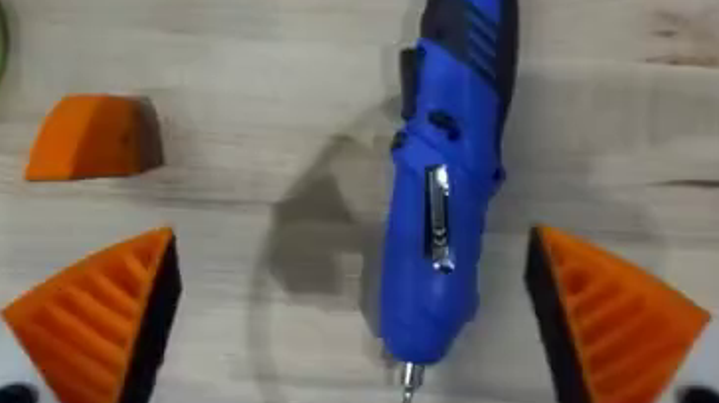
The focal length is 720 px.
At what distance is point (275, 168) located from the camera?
374 millimetres

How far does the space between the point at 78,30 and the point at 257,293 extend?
0.17 m

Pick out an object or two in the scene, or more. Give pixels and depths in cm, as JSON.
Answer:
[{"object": "screwdriver", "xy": [449, 161], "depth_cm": 33.0}]

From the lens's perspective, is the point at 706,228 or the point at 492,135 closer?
the point at 492,135

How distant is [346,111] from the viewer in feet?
1.22

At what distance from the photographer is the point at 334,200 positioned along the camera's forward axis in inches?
14.74

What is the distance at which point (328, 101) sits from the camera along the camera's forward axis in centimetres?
37.1

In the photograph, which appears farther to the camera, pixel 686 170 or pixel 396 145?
pixel 686 170

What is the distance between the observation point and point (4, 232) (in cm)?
38.1

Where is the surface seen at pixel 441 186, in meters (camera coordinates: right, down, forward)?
(0.037, -0.007, 0.330)

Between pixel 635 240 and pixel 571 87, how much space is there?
0.08m

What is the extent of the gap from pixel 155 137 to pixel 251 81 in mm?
59

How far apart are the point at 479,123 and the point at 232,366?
0.18 meters

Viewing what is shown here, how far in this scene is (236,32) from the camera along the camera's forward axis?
0.37m

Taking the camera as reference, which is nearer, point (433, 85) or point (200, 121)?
point (433, 85)

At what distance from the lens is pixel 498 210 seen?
372 millimetres

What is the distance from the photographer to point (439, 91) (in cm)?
33.3

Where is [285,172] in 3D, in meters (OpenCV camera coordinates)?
(-0.039, -0.015, 0.374)
